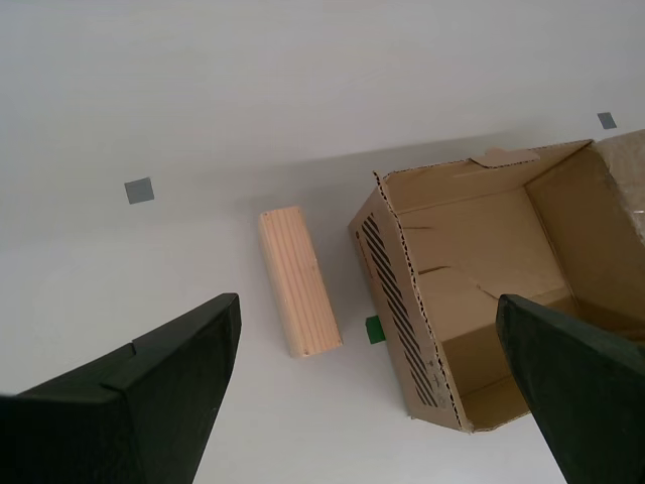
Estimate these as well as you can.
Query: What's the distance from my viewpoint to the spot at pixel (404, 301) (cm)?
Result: It's roughly 32.0 cm from the lens.
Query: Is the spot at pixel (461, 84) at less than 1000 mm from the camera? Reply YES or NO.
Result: YES.
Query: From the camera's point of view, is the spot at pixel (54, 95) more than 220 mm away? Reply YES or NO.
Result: YES.
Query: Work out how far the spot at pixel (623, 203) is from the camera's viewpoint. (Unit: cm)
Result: Maybe 36.3 cm.
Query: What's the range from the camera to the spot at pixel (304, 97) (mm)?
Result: The depth is 448 mm.
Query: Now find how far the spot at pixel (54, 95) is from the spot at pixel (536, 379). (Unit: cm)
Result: It comes to 47.4 cm.
